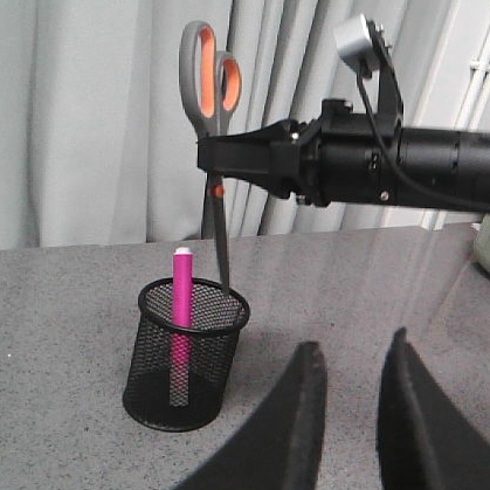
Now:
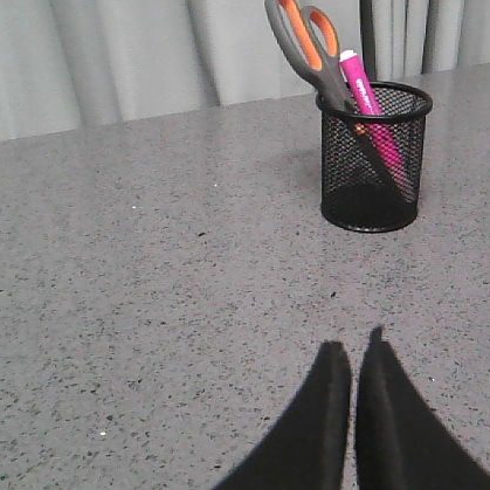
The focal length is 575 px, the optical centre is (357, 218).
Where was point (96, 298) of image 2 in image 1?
out of view
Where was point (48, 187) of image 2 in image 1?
out of view
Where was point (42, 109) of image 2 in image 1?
out of view
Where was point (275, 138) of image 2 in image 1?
[90, 298]
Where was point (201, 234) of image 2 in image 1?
out of view
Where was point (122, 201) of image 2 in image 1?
out of view
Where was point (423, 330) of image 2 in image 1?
out of view
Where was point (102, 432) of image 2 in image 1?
out of view
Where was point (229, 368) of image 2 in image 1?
out of view
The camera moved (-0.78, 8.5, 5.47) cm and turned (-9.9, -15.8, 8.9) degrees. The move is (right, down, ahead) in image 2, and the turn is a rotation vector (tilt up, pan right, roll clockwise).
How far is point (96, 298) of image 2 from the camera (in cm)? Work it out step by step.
Same point in image 1: out of view, so can't triangulate
Depth by eye ≈ 36.4 cm
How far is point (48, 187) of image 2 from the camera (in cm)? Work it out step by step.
Same point in image 1: out of view, so can't triangulate
Depth by eye ≈ 48.9 cm
